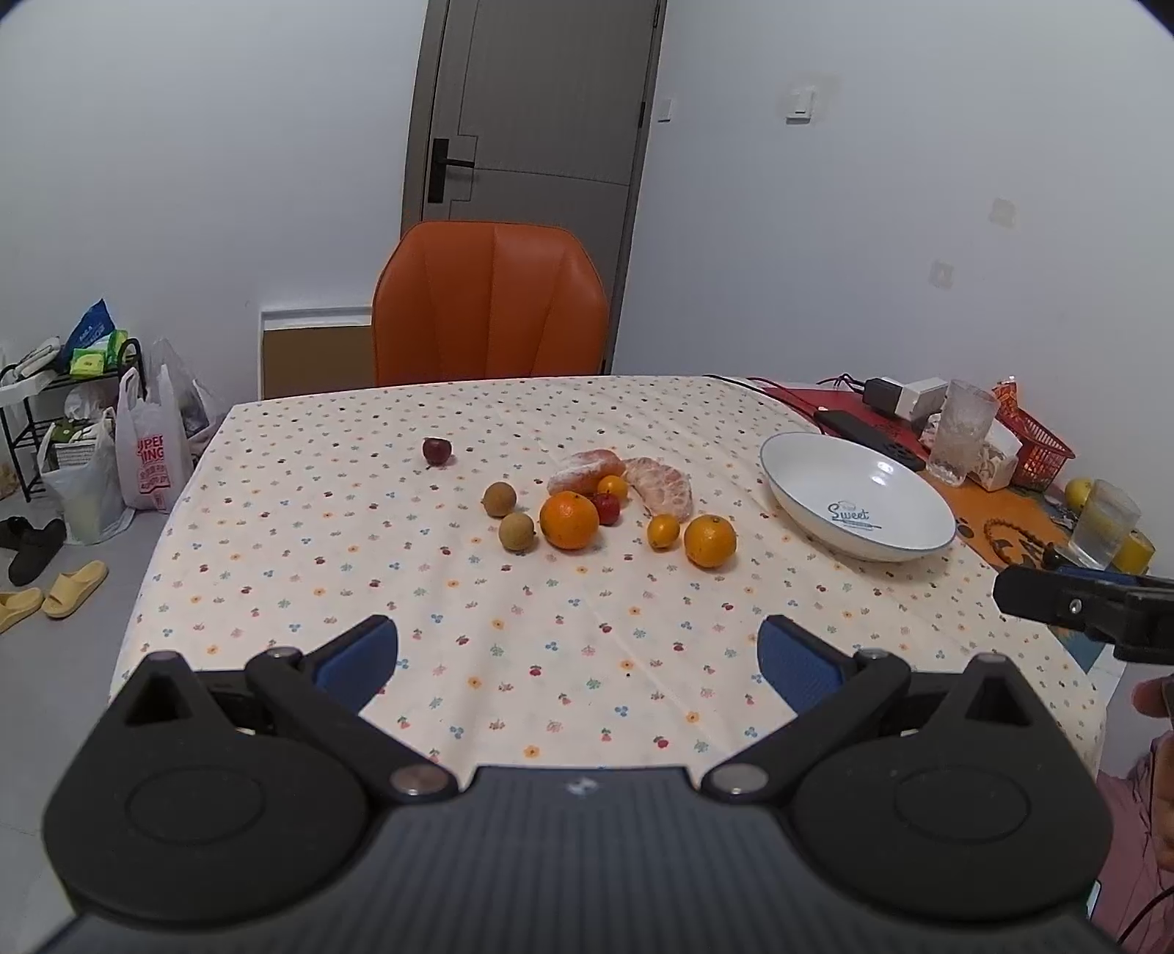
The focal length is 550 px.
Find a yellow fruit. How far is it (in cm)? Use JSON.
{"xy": [711, 541], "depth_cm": 38.2}
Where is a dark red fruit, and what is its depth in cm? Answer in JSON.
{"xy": [438, 448], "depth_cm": 46.5}
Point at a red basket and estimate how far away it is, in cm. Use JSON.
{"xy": [1041, 455], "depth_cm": 61.0}
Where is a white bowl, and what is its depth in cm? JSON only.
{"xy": [853, 498], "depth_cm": 50.4}
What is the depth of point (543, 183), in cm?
177.6
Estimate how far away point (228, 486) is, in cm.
39.5
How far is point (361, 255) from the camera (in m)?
1.68
